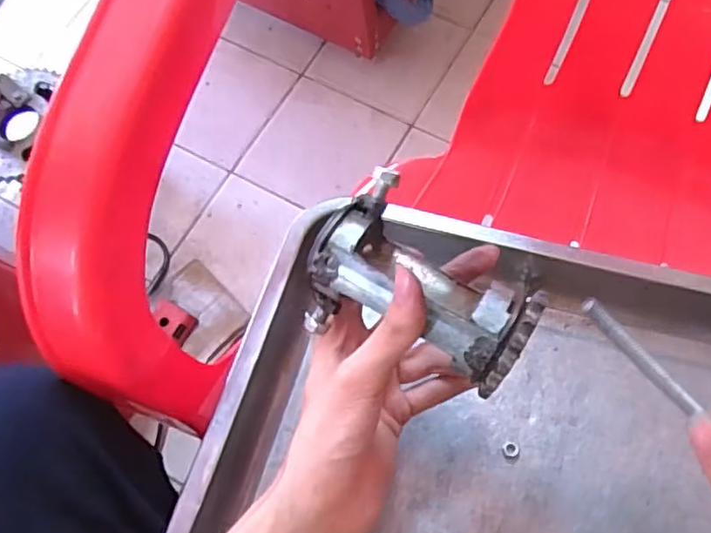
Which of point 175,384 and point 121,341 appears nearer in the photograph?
point 121,341

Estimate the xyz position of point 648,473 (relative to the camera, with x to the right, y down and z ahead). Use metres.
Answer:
(0.186, 0.131, 0.370)

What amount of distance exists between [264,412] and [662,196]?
332 mm

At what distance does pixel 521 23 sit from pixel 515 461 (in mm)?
294

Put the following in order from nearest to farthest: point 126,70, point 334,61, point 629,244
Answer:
point 126,70, point 629,244, point 334,61

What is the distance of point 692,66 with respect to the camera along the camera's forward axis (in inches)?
15.79

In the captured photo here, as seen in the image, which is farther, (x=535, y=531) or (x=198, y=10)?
(x=535, y=531)

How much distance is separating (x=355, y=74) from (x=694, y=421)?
2.788ft

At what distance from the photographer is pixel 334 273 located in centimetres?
29.2

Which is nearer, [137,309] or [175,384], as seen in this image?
[137,309]

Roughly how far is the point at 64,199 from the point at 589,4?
0.334 m

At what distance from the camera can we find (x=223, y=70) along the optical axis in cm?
102.8

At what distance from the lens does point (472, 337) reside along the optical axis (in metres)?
0.274

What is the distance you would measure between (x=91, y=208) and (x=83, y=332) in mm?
64

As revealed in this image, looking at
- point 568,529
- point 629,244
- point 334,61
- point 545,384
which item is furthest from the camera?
point 334,61

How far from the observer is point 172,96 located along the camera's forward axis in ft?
1.010

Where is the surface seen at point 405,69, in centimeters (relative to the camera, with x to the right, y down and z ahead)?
(8.2, -31.4, 98.5)

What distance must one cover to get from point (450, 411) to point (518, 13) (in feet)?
0.892

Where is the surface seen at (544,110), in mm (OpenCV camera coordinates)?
(146, -121, 466)

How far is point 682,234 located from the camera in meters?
0.451

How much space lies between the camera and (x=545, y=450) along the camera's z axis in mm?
383

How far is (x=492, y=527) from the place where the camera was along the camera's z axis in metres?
0.365

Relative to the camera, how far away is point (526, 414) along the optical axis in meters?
0.395
